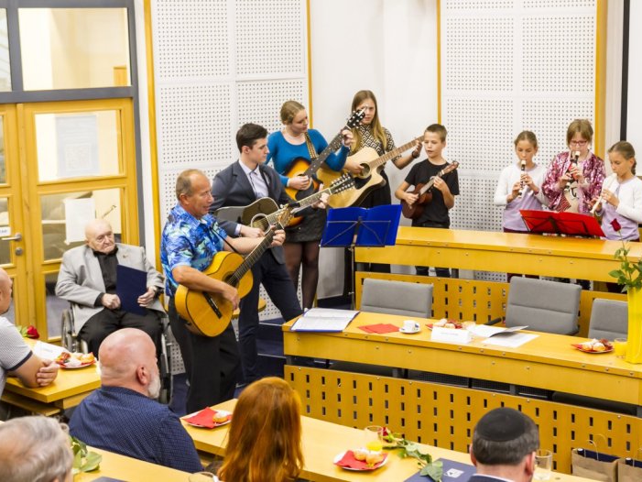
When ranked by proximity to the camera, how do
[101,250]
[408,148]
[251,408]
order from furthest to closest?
[408,148]
[101,250]
[251,408]

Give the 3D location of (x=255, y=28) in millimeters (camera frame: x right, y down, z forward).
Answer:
(-610, -1963, 9056)

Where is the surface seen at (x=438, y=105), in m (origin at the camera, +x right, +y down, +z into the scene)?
(1.19, -1.37, 9.91)

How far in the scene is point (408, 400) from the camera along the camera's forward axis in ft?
21.0

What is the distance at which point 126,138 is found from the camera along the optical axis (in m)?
8.45

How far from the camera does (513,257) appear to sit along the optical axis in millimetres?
7627

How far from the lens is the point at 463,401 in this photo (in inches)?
244

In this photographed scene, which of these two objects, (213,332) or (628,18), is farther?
(628,18)

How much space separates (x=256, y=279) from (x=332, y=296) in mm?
2622

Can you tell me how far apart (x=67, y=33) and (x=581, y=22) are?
4.58 m

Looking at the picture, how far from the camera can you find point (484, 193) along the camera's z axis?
31.9 ft

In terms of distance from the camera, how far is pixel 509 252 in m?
7.63

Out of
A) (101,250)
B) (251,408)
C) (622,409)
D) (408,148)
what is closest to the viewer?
(251,408)

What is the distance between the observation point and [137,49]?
8.42 meters

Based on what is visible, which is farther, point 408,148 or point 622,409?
point 408,148

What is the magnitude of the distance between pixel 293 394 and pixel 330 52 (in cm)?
639

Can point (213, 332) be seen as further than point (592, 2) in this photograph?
No

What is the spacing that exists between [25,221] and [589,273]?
446cm

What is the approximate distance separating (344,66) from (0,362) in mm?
5432

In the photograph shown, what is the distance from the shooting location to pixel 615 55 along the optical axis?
355 inches

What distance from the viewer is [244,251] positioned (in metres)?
6.72

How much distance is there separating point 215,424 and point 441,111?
5698mm

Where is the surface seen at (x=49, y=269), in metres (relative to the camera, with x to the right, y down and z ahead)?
(-2.25, 0.24, 8.11)
